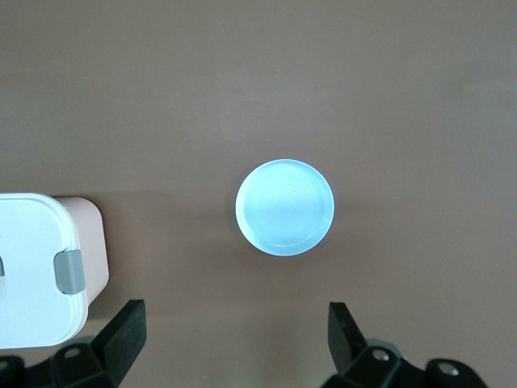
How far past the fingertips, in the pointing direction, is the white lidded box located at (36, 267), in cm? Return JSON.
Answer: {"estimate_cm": 28.7}
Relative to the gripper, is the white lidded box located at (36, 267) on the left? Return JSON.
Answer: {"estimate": true}
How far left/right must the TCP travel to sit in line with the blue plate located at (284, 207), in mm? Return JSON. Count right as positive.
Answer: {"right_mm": 61}
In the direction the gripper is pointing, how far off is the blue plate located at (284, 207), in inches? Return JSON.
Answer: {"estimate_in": 17.2}
